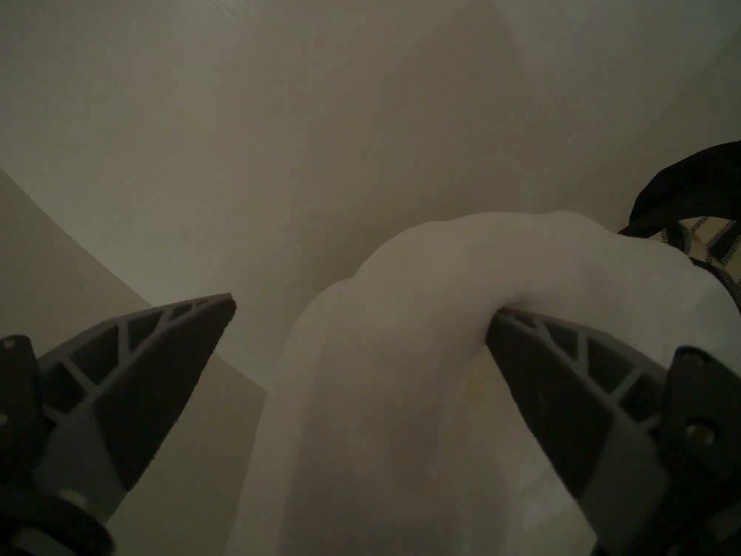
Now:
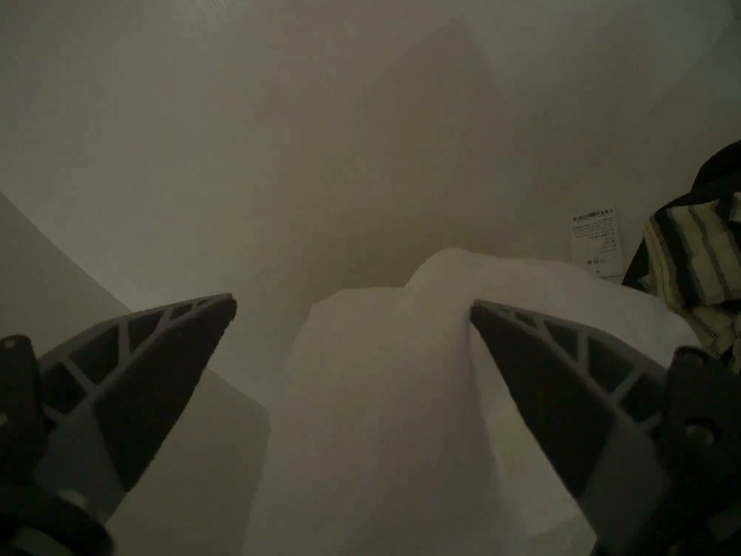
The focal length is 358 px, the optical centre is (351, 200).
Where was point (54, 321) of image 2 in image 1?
[66, 312]
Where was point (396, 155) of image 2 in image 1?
[409, 143]
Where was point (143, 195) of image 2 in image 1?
[155, 186]
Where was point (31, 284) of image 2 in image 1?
[43, 276]
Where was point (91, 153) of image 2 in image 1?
[103, 145]
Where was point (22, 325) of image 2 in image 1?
[33, 316]
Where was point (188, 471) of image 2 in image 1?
[201, 463]
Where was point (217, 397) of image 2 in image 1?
[230, 389]
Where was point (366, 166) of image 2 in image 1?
[379, 155]
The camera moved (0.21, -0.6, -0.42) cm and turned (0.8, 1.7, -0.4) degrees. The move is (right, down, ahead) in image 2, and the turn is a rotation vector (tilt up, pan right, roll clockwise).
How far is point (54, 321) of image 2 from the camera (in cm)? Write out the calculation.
In image 1: (66, 312)
Lens distortion: too large to triangulate
Depth ~ 28.9 cm
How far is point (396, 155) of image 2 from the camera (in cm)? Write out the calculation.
In image 1: (409, 143)
Lens distortion: small
Corrected for the turn = (409, 143) rotated by (-0.8, -1.7, 0.4) degrees = (398, 149)
Parallax in y = 149 - 155 = -6 px, too small to triangulate
Depth ~ 39.4 cm
